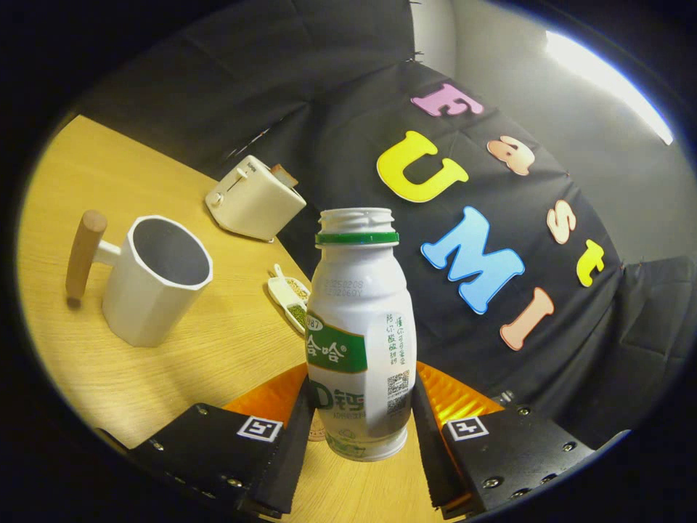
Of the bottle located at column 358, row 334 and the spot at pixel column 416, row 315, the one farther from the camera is the spot at pixel column 416, row 315.
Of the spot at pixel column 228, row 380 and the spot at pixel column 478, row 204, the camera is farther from the spot at pixel column 478, row 204.
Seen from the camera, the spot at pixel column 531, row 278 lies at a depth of 73 centimeters.
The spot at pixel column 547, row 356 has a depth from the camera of 68 centimeters.
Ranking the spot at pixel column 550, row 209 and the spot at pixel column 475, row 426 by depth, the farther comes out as the spot at pixel column 550, row 209.
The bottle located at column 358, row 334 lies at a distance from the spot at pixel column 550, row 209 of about 113 centimeters.
